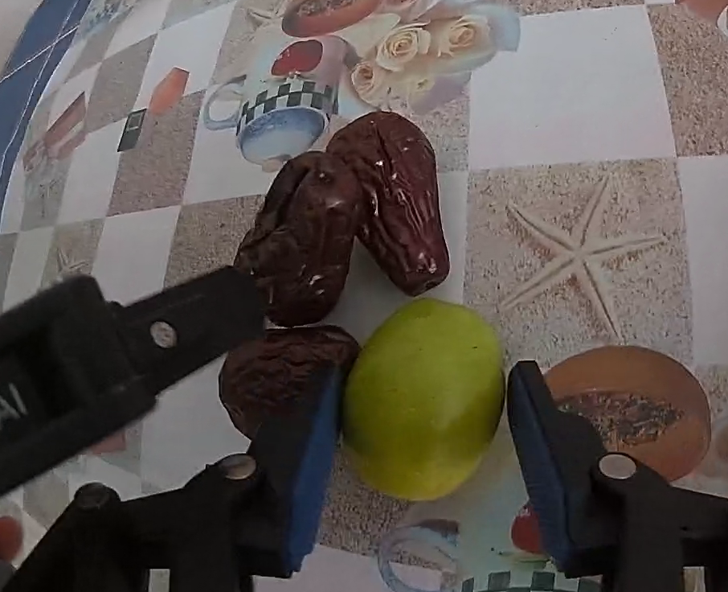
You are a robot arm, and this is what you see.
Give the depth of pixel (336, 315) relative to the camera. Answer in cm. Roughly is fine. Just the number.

15

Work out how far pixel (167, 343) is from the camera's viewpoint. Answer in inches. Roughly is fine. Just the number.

3

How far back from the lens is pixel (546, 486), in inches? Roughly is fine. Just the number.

3

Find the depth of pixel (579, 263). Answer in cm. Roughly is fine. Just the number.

12

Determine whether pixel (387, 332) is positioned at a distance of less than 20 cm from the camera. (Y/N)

Y.

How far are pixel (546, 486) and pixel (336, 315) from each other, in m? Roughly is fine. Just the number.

0.09

